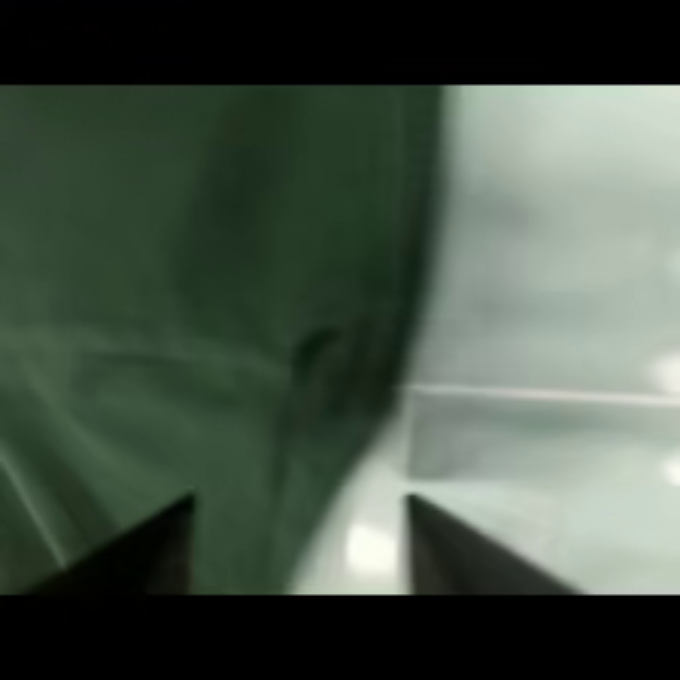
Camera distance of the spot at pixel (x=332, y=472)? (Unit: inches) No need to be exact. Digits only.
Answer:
8
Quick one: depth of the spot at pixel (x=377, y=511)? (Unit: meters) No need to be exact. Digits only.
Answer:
0.20
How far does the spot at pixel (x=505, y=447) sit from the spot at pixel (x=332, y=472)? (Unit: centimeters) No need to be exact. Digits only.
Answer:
5
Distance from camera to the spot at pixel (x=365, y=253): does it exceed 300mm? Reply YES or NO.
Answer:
NO
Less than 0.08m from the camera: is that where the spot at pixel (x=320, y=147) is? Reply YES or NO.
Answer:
NO
